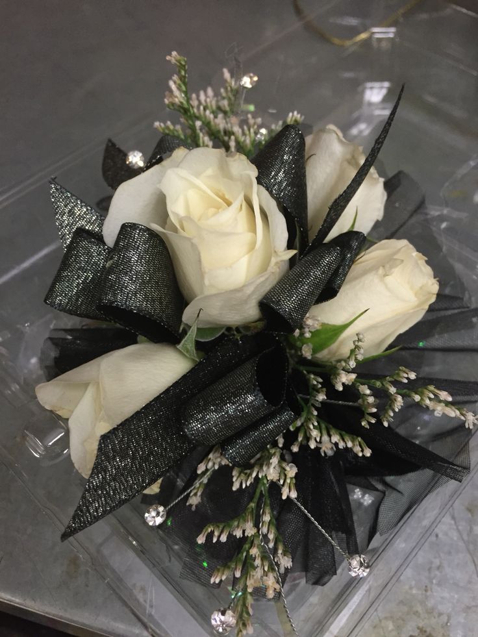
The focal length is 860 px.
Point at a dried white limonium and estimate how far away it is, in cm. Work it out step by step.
Position in the image: (215, 113)
Endpoints: (166, 94), (273, 136)
Span in the image = sqrt((273 - 166)^2 + (136 - 94)^2) = 115 px
Physical span ≈ 4.1 cm
Distance from the camera = focal length * physical span / span in the image = 860 * 4.1 / 115 = 30.7 cm
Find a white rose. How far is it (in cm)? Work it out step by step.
Position in the image: (210, 231)
Endpoints: (158, 165), (259, 318)
Span in the image = sqrt((259 - 158)^2 + (318 - 165)^2) = 183 px
Physical span ≈ 4.9 cm
Distance from the camera = focal length * physical span / span in the image = 860 * 4.9 / 183 = 23.0 cm
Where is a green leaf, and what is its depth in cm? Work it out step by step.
Position in the image: (325, 335)
Endpoints: (296, 346), (367, 311)
Span in the image = sqrt((367 - 296)^2 + (346 - 311)^2) = 79 px
Physical span ≈ 2.3 cm
Distance from the camera = focal length * physical span / span in the image = 860 * 2.3 / 79 = 25.0 cm
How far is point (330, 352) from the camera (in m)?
0.25
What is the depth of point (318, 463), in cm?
26.7
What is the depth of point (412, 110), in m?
0.41
